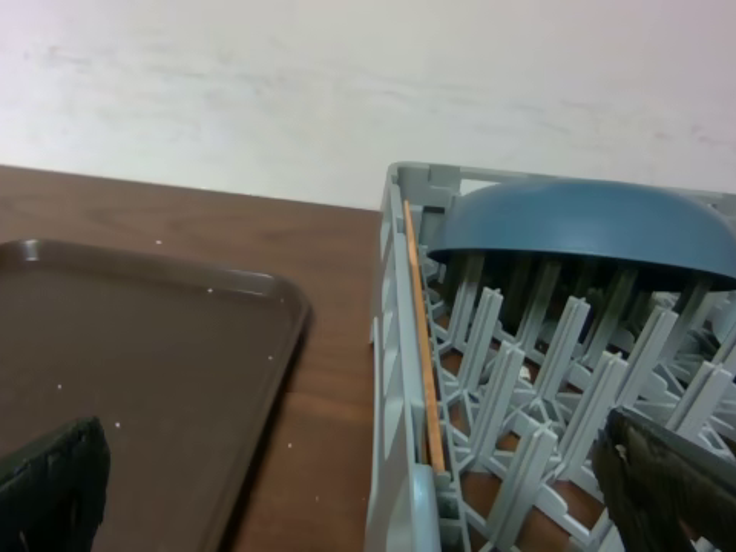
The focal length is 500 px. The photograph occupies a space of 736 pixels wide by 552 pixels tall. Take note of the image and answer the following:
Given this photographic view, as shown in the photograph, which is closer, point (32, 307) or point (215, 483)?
point (215, 483)

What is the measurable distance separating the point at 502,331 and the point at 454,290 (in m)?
0.053

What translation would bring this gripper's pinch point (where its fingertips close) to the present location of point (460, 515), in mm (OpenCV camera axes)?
(36, 46, 72)

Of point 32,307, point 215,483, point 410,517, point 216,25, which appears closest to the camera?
point 410,517

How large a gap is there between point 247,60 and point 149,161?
186mm

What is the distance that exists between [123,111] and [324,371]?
1.446ft

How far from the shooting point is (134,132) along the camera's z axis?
600 millimetres

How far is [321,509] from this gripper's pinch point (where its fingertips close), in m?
0.196

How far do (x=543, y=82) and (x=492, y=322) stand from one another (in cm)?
35.1

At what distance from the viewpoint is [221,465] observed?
28.1 centimetres

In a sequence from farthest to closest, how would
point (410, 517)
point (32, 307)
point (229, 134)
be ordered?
point (229, 134) > point (32, 307) > point (410, 517)

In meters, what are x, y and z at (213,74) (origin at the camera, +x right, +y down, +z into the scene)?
(-0.176, -0.230, 0.557)

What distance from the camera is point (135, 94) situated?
575mm

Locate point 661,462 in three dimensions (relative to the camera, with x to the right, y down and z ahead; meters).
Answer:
(0.046, 0.029, 0.079)

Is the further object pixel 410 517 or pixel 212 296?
pixel 212 296

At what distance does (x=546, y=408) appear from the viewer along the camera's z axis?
0.330 meters

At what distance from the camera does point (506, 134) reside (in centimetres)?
57.0

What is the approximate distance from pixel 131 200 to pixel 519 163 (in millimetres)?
459

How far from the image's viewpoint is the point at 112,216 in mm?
533

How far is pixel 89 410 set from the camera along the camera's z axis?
30.1cm

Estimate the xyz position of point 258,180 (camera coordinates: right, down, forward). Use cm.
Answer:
(-13.8, -12.0, 61.9)

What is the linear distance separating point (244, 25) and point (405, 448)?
1.645ft

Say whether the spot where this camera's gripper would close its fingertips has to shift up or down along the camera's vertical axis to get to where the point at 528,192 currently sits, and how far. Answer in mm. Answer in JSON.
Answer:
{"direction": "up", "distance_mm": 82}

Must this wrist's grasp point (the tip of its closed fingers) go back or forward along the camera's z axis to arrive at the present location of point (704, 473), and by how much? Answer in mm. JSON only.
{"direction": "back", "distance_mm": 24}

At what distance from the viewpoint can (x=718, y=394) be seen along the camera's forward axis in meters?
0.264

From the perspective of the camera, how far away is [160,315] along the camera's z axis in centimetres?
39.1

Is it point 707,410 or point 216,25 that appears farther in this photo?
point 216,25
